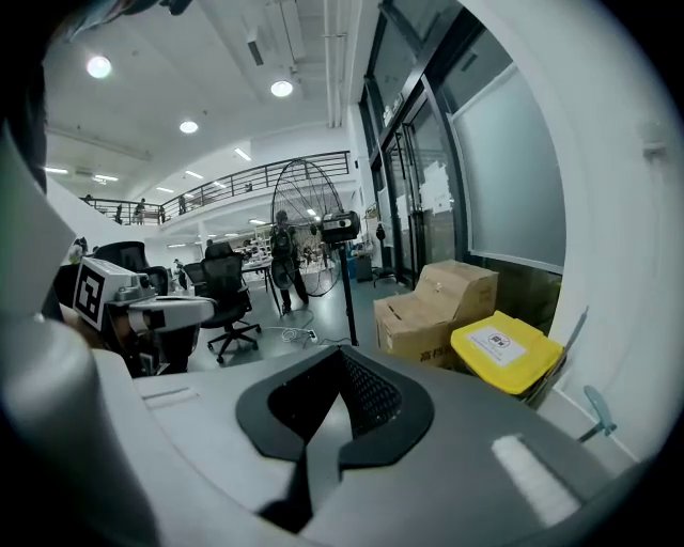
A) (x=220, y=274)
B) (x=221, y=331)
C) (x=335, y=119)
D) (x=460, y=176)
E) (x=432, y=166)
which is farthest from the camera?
(x=335, y=119)

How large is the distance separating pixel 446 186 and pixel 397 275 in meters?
1.819

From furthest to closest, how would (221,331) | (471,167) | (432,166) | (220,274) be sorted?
(221,331), (220,274), (432,166), (471,167)

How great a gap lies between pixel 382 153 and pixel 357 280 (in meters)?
2.542

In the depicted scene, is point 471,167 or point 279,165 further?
point 279,165

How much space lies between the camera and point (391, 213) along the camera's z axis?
2686mm

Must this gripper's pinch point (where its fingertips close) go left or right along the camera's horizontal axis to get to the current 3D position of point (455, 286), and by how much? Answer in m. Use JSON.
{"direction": "right", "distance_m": 0.668}

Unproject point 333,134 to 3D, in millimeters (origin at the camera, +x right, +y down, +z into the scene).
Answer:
(-291, -4067, 4042)

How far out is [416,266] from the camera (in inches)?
85.39

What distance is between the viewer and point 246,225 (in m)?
4.485

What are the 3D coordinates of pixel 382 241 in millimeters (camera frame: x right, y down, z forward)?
(857, -597, 3518)

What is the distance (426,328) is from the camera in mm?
784

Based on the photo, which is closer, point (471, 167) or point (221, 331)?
point (471, 167)

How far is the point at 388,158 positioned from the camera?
2.465 m

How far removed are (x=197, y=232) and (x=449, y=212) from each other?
263.97 inches

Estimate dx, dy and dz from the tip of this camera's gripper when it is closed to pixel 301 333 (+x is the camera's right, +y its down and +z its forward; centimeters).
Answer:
(-46.1, 67.9, 160.1)

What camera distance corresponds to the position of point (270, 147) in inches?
157.33

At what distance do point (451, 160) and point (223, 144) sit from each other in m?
6.251

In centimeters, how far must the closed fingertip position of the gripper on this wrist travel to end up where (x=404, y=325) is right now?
85.9

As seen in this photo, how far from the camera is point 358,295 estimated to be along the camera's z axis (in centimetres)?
265.3

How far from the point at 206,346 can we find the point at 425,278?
248.7 centimetres

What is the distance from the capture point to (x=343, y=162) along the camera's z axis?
4186 millimetres

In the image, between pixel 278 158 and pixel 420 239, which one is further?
pixel 278 158

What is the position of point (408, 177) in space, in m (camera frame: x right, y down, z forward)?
(0.863, -1.205, 1.893)

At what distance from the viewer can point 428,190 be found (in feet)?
5.351

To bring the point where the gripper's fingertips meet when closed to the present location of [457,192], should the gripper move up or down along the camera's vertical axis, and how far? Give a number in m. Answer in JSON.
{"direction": "up", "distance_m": 0.682}

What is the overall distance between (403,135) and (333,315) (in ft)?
8.504
